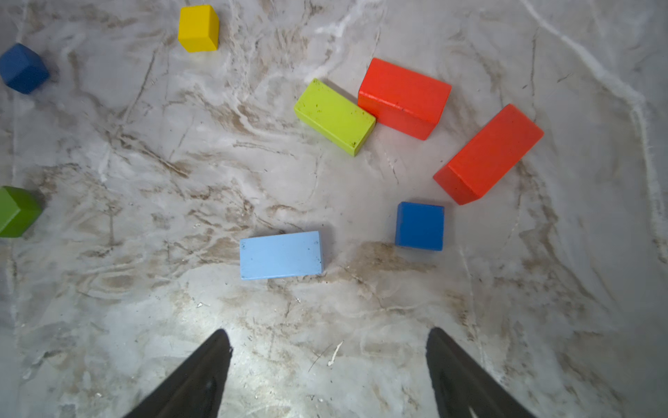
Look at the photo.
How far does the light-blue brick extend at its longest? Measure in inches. 2.4
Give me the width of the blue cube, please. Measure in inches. 1.3
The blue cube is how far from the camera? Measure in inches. 6.5
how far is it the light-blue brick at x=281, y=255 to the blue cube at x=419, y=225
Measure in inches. 4.0
